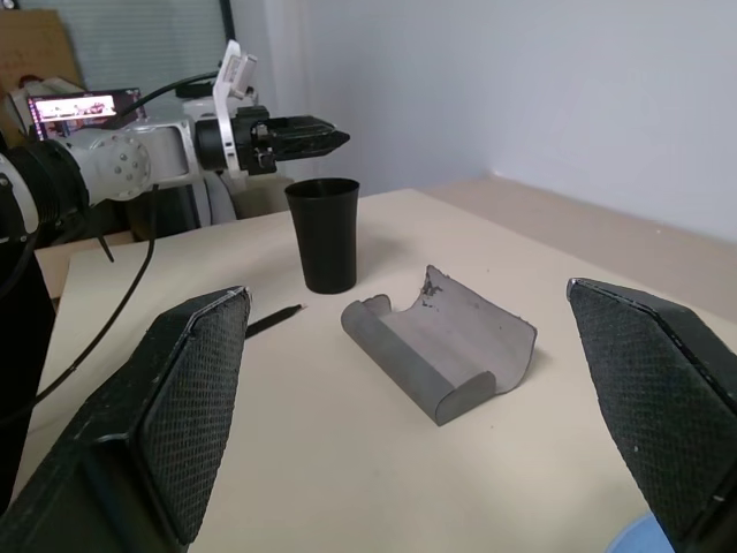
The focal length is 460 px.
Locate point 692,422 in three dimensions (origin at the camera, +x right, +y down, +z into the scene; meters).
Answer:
(0.047, 0.021, 0.064)

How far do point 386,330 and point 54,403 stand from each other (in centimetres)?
28.1

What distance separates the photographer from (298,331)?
0.452m

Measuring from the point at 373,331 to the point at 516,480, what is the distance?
6.46 inches

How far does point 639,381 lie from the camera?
0.075 m

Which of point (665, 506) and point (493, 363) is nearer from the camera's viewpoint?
point (665, 506)

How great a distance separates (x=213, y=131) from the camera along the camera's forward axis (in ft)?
1.351

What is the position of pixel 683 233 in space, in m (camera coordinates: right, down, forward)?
(0.439, -0.059, 0.614)

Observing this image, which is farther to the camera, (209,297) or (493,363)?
(493,363)

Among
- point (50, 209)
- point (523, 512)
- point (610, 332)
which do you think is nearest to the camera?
point (610, 332)

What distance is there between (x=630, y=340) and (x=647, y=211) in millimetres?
683

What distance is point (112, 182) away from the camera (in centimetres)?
37.4

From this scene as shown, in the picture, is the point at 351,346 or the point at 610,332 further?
the point at 351,346

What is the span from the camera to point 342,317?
42.8cm

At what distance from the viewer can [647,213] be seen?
647 mm

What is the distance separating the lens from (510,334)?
0.377 meters

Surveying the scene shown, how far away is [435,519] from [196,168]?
0.354 m

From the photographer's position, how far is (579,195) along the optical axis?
73.7 centimetres

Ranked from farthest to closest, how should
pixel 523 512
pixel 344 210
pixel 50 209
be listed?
pixel 344 210 > pixel 50 209 > pixel 523 512

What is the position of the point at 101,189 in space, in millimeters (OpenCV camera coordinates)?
(-215, -71, 370)

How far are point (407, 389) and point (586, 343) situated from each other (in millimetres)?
263

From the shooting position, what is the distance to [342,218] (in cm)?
46.9

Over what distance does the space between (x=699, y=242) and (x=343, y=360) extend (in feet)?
1.670
